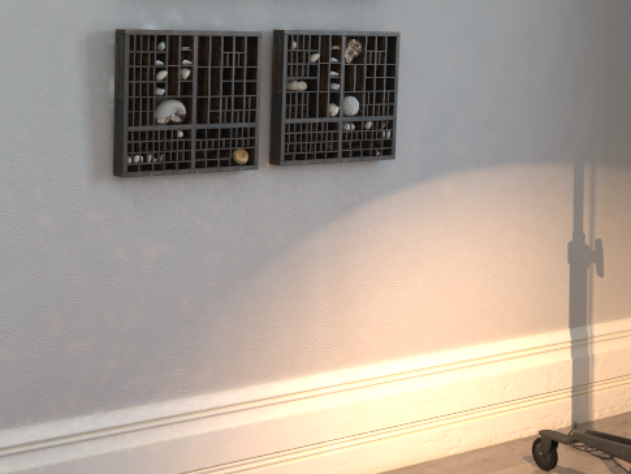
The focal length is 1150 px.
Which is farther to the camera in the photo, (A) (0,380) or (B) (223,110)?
(B) (223,110)

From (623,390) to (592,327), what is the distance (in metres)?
0.30

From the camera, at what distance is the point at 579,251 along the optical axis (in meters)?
4.52

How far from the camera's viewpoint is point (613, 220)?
15.2 ft

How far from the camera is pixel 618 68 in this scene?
455 cm

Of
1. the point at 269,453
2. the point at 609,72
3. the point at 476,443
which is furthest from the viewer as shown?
the point at 609,72

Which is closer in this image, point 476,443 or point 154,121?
point 154,121

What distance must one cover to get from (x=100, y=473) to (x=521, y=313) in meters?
1.77

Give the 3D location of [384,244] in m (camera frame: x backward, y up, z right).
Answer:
(-3.90, -0.02, 0.22)

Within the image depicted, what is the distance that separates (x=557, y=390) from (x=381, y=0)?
1.63 m

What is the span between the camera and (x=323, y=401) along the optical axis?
3.77 metres

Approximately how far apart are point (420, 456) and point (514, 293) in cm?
70

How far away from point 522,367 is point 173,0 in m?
1.93

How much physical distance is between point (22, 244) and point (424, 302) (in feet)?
4.99

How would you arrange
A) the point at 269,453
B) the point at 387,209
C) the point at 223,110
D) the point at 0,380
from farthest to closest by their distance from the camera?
the point at 387,209
the point at 269,453
the point at 223,110
the point at 0,380

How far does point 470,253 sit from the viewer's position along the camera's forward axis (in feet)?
13.6

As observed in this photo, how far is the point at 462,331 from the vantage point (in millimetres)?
4172

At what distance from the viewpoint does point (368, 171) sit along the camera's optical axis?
12.5 ft

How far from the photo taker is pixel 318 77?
3.56m

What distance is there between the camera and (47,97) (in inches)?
121

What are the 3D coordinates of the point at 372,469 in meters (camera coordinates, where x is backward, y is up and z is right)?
(-3.92, -0.76, 0.18)

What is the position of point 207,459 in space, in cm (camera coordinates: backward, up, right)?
(-349, -66, -32)

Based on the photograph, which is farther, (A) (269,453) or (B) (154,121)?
(A) (269,453)
